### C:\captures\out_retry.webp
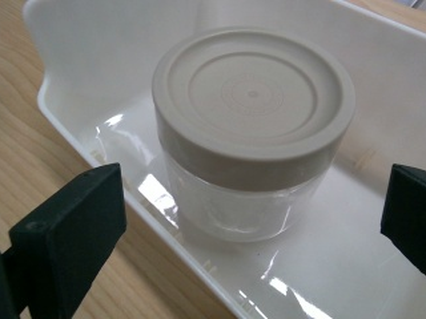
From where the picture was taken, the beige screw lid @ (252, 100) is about 11.5 cm away.
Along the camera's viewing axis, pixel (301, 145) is 9.3 cm out.
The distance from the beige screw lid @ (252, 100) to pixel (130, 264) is 11.1 cm.
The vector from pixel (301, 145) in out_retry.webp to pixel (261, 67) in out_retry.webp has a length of 5.0 cm.
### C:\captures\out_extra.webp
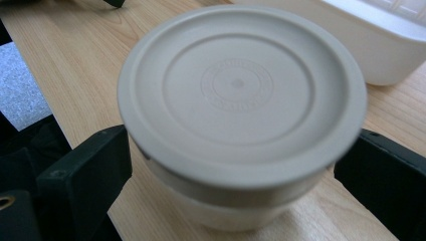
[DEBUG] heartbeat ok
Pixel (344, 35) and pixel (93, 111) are 19.9 cm apart.
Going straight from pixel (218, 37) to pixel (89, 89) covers 14.0 cm.
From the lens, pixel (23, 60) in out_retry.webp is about 27.0 cm away.
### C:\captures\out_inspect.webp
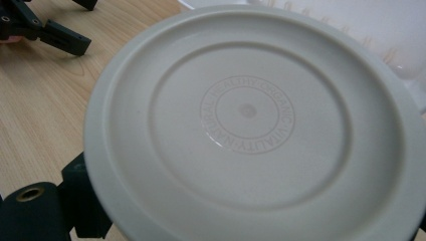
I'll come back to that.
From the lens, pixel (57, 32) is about 21.2 cm away.
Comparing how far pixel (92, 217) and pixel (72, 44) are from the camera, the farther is pixel (72, 44).
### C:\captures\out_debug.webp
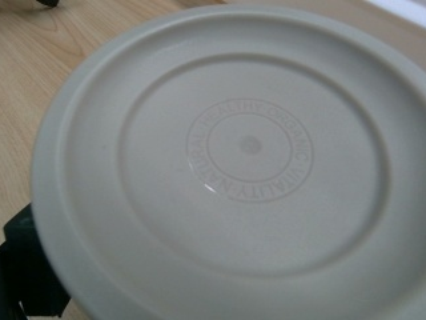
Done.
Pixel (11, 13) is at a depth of 22.4 cm.
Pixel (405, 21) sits 13.2 cm from the camera.
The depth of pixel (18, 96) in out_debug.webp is 17.5 cm.
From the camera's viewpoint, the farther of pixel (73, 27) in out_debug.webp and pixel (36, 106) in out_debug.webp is pixel (73, 27) in out_debug.webp.
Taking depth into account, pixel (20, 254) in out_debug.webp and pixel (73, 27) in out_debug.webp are 20.5 cm apart.
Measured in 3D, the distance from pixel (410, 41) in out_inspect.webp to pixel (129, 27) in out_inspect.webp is 30.0 cm.
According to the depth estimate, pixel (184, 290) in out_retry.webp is 15.1 cm from the camera.
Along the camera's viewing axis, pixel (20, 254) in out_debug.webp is 6.2 cm out.
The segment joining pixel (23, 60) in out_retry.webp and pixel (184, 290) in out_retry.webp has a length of 25.3 cm.
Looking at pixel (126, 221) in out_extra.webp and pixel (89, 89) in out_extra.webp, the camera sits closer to pixel (126, 221) in out_extra.webp.
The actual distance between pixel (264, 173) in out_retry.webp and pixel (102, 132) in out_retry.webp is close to 15.4 cm.
